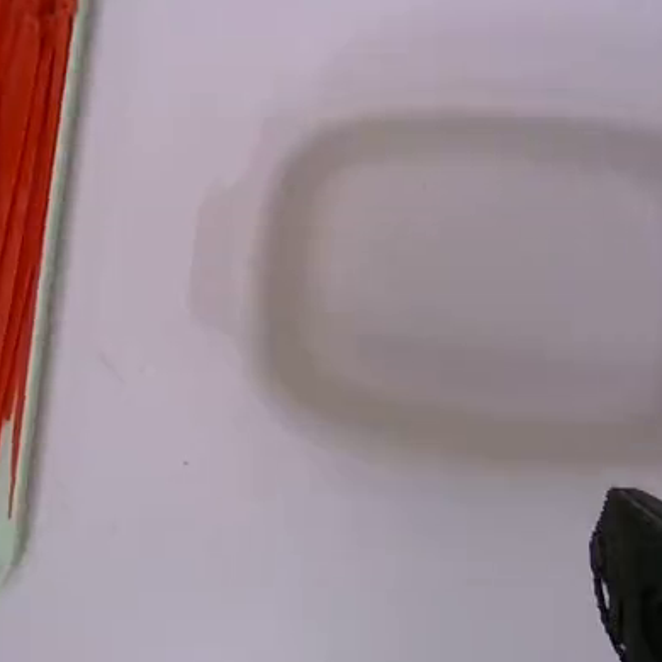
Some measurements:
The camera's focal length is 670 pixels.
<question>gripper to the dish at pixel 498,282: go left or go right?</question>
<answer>right</answer>
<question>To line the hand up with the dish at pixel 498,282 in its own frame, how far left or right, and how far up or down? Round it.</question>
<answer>0.09 m to the right and 0.05 m down</answer>
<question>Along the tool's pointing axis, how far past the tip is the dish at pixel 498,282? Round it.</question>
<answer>~0.19 m</answer>
